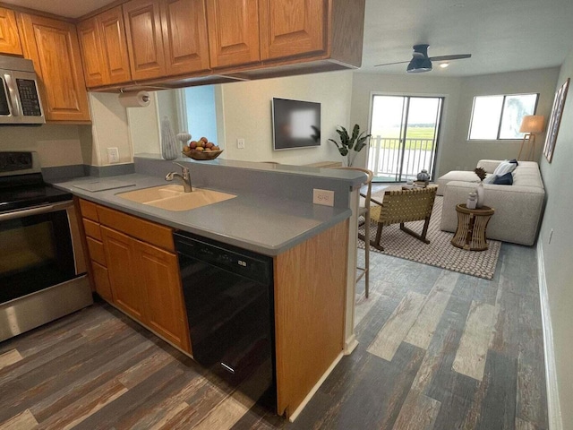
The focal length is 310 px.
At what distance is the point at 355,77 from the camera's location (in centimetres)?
677

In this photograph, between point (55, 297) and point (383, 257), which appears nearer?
point (55, 297)

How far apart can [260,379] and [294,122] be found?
4.31 meters

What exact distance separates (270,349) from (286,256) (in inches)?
16.6

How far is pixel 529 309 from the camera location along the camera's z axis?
7.61ft

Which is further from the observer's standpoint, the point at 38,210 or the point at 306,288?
the point at 38,210

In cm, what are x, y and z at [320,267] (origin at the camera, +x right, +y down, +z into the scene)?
(16, 25, 147)

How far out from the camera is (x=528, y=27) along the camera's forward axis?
138 inches

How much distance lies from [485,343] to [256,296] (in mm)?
1625

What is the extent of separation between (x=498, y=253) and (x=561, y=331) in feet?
6.13

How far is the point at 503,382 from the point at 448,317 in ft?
1.95

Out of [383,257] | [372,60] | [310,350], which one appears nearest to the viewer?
[310,350]

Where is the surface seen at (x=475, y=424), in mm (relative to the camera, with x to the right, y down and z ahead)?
(879, 970, 1434)

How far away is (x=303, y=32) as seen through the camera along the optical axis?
129 centimetres

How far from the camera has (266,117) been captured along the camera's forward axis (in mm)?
4539

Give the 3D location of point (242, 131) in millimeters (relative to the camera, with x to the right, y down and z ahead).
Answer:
(-595, -1123, 4145)

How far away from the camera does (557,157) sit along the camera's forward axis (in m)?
3.56

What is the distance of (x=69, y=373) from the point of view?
1745 mm

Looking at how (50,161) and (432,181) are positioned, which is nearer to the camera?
(50,161)

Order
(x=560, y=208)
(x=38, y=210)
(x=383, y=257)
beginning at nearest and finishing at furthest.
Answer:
(x=38, y=210) < (x=560, y=208) < (x=383, y=257)

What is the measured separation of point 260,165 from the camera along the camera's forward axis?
2131 millimetres

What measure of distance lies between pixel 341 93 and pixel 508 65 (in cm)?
308

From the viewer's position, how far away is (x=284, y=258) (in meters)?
1.20
